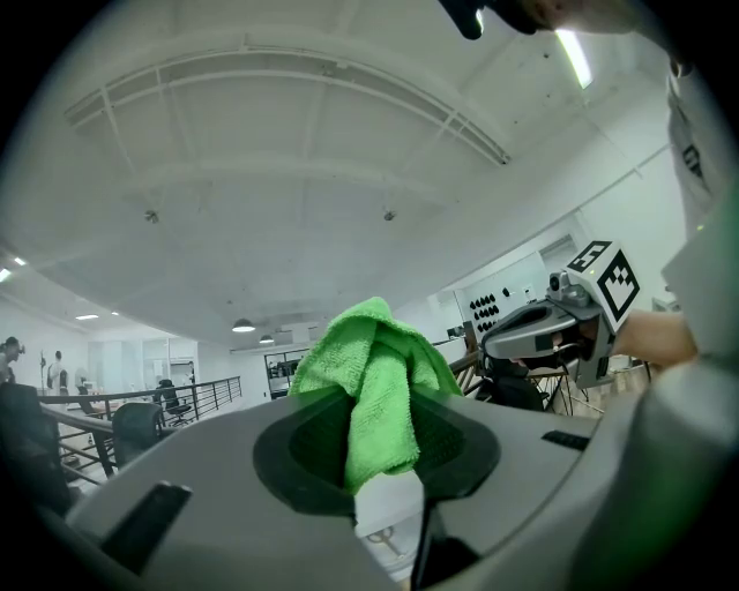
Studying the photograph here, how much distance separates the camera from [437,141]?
1896 mm

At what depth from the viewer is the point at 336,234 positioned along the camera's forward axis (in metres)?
3.385

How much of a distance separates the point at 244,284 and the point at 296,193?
9.282 feet

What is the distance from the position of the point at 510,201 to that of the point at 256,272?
17.148 feet

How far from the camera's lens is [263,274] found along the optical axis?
377.0cm

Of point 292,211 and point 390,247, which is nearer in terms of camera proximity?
point 292,211

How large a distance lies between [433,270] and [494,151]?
99.94 inches

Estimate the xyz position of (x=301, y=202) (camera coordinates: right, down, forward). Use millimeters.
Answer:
(-1112, -1498, 2498)

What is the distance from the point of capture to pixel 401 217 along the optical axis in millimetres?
3329

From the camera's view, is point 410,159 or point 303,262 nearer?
point 410,159

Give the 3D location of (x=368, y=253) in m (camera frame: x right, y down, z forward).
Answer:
(-0.058, -1.034, 4.173)

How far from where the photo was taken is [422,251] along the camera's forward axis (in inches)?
154.20

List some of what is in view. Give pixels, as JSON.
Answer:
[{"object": "cloth", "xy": [378, 375]}]

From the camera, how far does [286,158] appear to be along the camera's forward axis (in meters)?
1.776

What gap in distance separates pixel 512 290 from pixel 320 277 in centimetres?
524.8

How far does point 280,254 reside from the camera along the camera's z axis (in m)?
3.405

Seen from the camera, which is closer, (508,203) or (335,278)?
(508,203)

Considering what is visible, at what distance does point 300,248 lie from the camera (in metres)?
3.445
